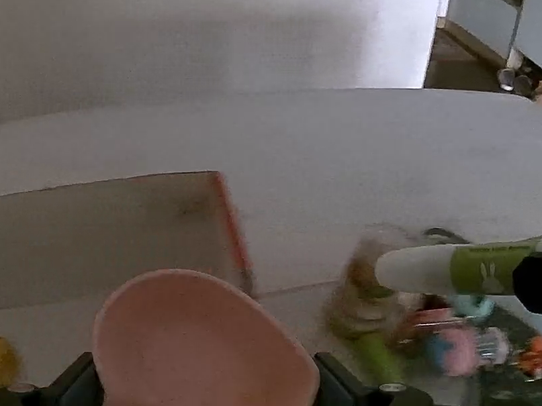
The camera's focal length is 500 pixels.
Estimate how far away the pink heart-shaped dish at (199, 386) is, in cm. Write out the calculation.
True size: about 6.0 cm
Edges: (103, 386), (318, 386)
Apparent size = 318 - 103 = 215 px
Depth = focal length * true size / apparent size = 500 * 6.0 / 215 = 14.0 cm
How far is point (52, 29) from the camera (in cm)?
106.2
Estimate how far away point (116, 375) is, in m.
0.140
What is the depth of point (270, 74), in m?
1.278
